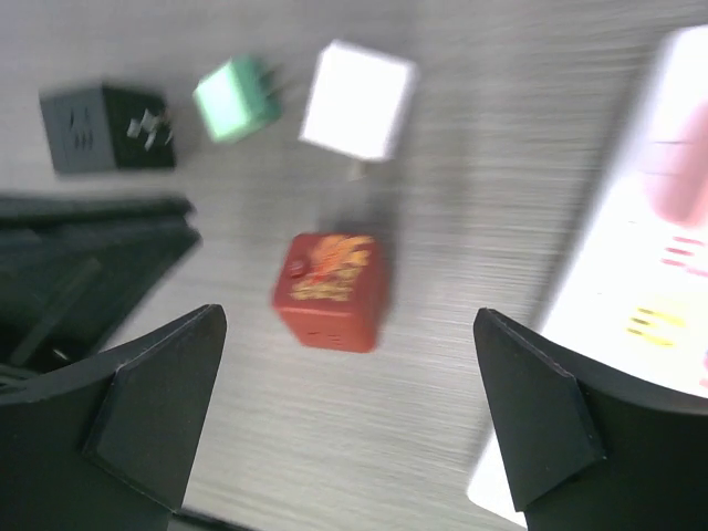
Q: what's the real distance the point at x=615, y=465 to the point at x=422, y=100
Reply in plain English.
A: It comes to 9.6 in.
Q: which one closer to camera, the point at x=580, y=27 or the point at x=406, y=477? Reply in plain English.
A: The point at x=580, y=27 is nearer the lens.
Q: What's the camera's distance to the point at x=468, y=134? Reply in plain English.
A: I'd estimate 10.5 in.
